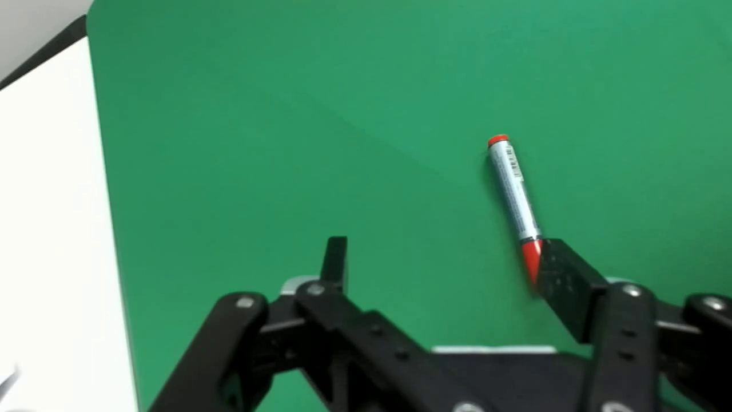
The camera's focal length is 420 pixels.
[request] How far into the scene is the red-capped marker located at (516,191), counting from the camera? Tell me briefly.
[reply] Close to 33.2 cm.
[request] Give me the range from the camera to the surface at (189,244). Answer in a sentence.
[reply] That's 43.3 cm.
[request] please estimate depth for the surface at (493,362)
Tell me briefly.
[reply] Approximately 9.3 cm.
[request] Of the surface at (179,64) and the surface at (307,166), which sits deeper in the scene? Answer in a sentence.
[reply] It's the surface at (179,64).
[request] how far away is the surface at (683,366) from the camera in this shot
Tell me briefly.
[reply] Close to 11.5 cm.
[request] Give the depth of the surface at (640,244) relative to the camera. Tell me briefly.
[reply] Roughly 30.0 cm.
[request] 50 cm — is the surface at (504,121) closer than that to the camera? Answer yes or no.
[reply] yes
